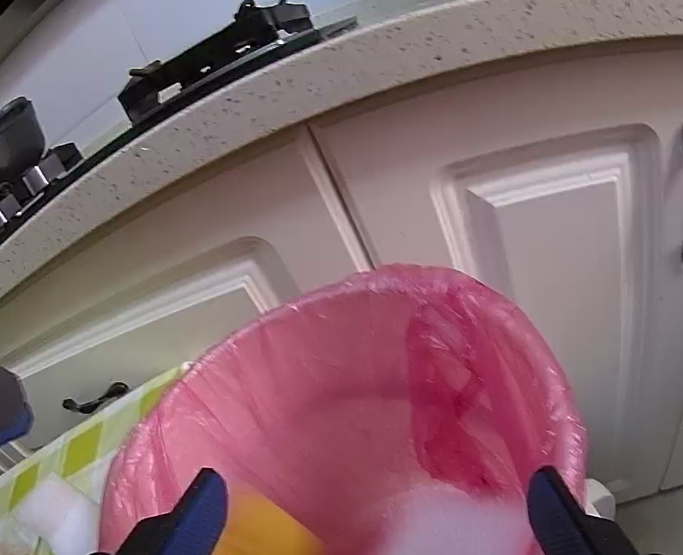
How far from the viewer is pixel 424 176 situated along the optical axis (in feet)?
0.983

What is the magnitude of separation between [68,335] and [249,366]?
0.270m

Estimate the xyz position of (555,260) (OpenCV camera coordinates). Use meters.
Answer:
(0.164, -0.017, 0.325)

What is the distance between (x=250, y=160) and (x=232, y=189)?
1.06 inches

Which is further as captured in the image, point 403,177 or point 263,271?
point 263,271

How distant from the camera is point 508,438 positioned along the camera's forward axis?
23.5 cm

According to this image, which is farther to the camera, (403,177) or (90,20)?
(90,20)

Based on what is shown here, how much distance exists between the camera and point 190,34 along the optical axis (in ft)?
2.477

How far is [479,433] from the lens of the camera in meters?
0.274

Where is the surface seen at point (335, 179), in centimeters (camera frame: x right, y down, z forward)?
(-0.5, -6.8, 30.9)

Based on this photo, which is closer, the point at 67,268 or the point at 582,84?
the point at 582,84

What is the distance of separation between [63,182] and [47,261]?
0.074 meters

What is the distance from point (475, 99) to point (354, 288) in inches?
5.60

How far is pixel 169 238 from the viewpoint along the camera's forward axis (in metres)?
0.340

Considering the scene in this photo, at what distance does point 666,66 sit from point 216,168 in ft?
1.037

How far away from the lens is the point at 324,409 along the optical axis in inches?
12.35

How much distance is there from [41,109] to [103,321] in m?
0.780

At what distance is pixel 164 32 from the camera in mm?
752

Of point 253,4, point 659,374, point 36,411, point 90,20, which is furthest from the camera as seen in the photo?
point 90,20

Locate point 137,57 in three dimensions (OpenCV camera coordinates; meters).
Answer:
(-0.413, -0.461, 0.780)

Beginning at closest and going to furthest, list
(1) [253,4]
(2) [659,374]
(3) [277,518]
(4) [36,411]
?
(3) [277,518], (2) [659,374], (1) [253,4], (4) [36,411]

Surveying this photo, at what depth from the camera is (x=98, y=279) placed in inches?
14.51

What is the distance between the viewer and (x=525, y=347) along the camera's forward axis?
0.577ft
